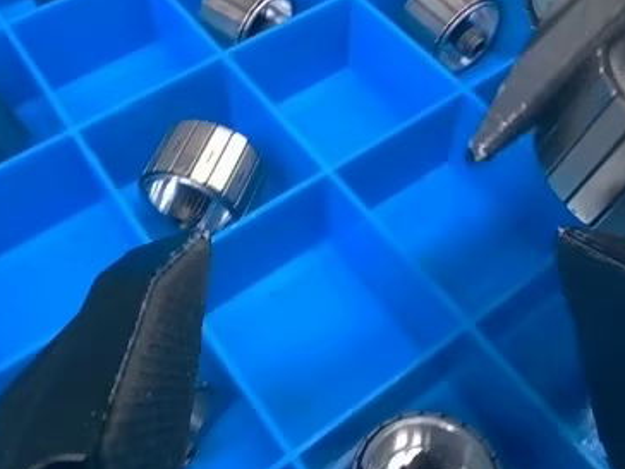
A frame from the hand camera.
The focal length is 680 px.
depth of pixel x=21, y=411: 0.06 m
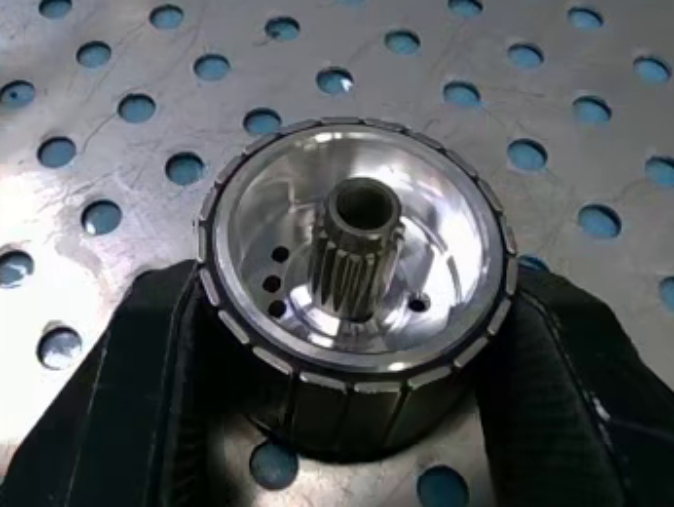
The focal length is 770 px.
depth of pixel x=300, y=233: 0.09 m
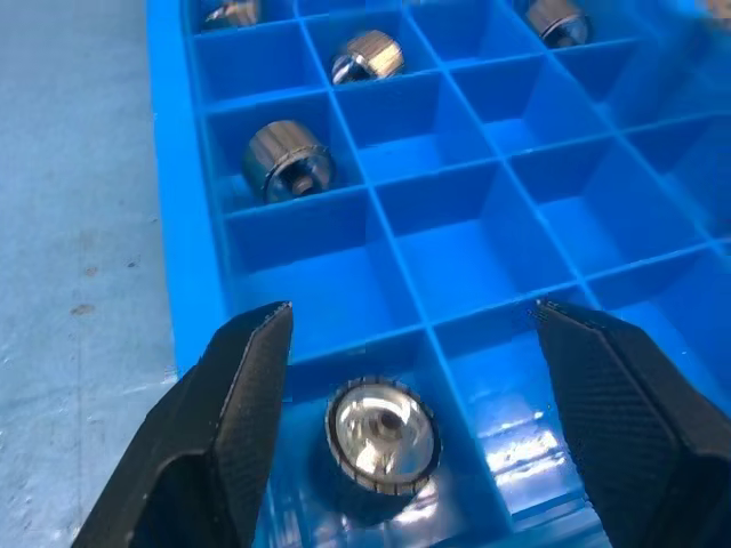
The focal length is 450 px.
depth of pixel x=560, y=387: 0.09 m
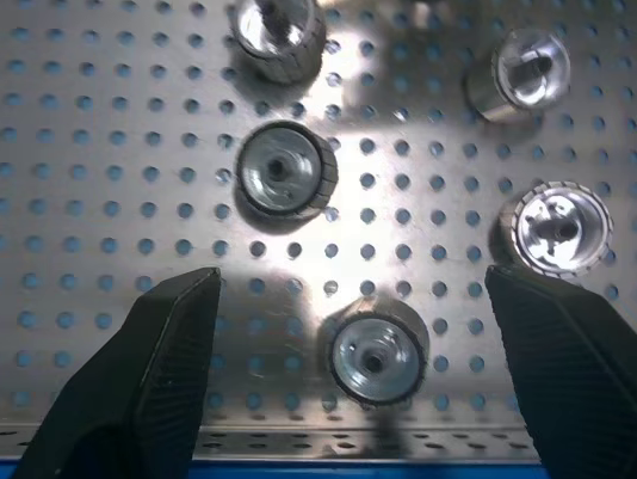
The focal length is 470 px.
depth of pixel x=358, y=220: 0.20 m
